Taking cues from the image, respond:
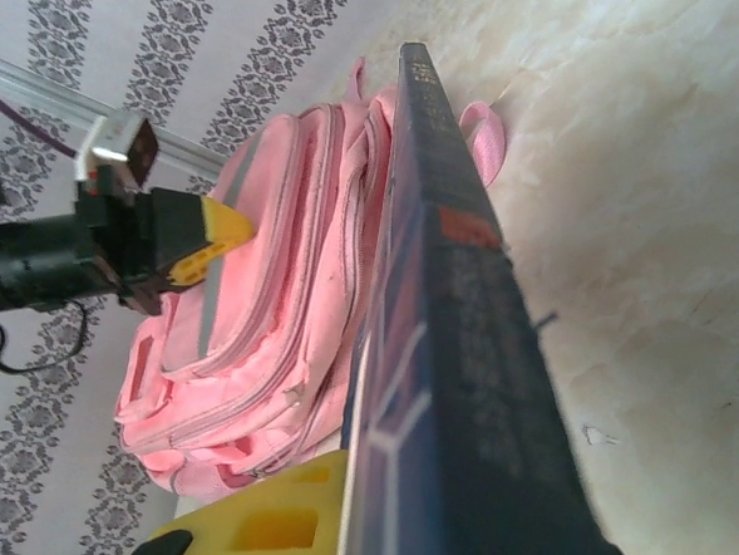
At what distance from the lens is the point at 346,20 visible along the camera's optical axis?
634 millimetres

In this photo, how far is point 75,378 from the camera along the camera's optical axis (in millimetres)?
718

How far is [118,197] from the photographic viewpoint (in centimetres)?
30.9

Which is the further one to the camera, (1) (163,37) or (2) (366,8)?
(1) (163,37)

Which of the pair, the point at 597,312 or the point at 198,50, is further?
the point at 198,50

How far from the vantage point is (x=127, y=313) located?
0.782 meters

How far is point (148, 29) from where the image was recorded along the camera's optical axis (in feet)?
2.247

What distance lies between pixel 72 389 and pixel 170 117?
1.511 ft

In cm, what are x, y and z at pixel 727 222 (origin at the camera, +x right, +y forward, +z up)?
(13.6, 18.4, 2.1)

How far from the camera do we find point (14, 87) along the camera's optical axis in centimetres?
77.4

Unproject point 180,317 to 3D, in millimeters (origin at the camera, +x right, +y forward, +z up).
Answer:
(-149, 389, -31)

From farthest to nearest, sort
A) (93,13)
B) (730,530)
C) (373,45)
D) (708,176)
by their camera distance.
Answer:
(93,13) → (373,45) → (708,176) → (730,530)

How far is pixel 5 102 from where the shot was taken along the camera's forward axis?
77.5cm

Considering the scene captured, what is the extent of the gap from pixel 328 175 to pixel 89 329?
59.1cm

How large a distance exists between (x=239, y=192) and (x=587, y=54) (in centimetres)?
25.7

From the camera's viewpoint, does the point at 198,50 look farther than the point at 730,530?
Yes

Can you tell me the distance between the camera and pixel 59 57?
74.6cm

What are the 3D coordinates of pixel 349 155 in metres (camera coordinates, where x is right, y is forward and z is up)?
(-0.013, 0.323, 0.079)

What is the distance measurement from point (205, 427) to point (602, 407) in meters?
0.281

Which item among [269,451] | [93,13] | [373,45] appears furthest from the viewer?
[93,13]

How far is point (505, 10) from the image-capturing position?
0.366 meters

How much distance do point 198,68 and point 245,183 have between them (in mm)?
450

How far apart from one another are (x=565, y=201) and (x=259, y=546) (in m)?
0.239
